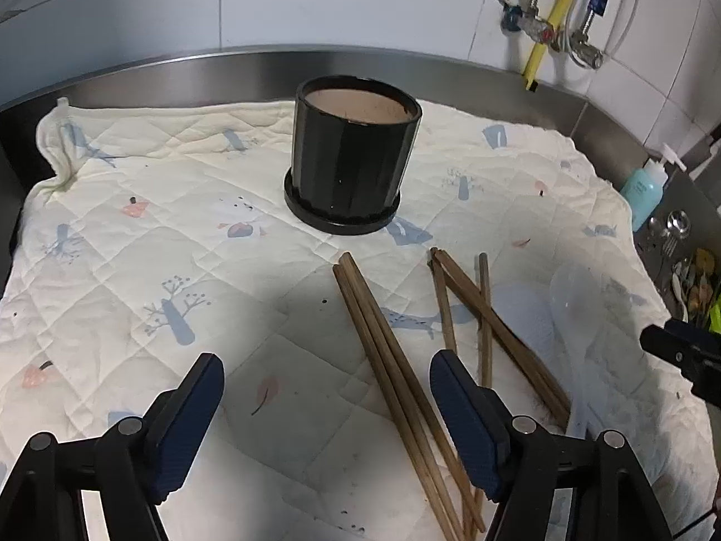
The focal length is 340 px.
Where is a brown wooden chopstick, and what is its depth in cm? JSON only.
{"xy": [373, 348], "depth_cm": 23.3}
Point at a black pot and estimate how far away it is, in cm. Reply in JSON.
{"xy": [354, 127], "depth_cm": 22.6}
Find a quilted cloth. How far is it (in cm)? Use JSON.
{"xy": [162, 247], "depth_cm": 27.2}
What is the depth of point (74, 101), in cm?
27.1
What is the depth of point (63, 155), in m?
0.283
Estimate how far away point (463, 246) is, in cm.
31.4
